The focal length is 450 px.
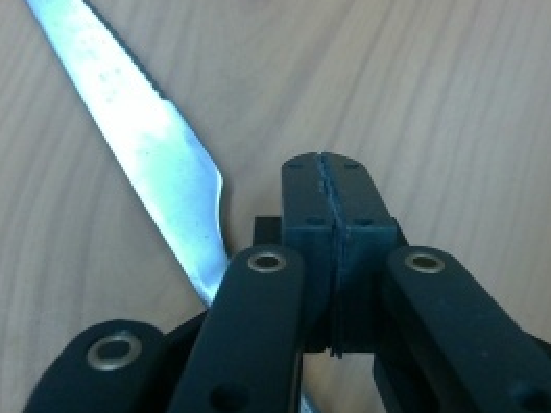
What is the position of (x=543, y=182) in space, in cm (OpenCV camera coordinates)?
(7.6, -0.7, 12.5)

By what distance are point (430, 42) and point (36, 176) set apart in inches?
4.57

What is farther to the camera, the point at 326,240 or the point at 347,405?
the point at 347,405

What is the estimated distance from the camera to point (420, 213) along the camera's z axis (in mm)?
124

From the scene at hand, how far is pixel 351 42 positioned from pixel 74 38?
0.078 meters

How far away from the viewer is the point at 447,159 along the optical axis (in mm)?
126

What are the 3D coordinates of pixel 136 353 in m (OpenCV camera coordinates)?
(-0.018, 0.019, 0.059)

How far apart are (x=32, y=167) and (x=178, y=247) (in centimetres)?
4.5

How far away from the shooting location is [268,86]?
12.7cm

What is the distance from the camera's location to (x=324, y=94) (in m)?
0.127

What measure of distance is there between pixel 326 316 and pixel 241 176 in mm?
53

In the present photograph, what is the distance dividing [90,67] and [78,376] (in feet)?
0.316

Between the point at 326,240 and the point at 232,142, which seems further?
the point at 232,142

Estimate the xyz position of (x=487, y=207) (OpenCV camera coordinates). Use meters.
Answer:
(0.059, 0.000, 0.124)

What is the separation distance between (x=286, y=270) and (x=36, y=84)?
0.097 m

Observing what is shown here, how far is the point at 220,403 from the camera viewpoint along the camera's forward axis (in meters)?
0.051

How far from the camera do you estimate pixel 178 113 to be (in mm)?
126

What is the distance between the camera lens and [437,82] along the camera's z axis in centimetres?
12.8

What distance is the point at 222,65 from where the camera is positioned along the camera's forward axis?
0.127m

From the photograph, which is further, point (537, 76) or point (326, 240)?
point (537, 76)

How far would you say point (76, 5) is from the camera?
12.8cm
